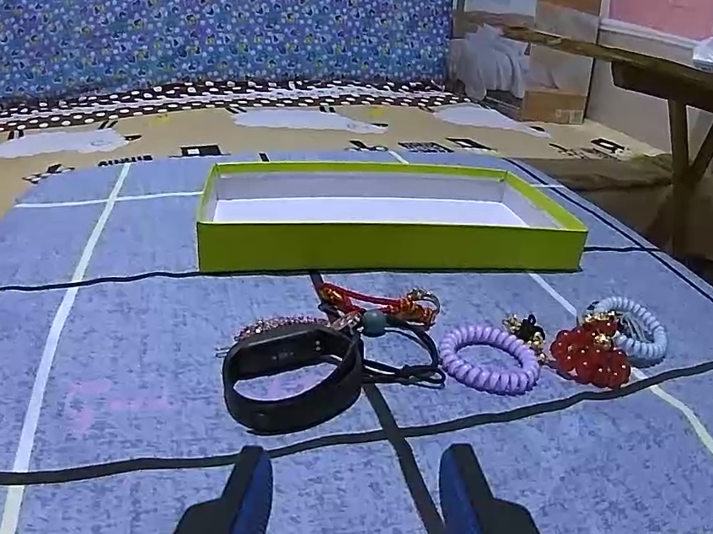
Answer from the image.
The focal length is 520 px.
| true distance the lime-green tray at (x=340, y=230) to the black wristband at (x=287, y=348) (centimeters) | 10.7 |
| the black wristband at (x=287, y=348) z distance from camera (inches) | 9.7 |
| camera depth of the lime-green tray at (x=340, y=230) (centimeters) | 32.4 |
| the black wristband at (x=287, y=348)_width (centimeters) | 6.4 |
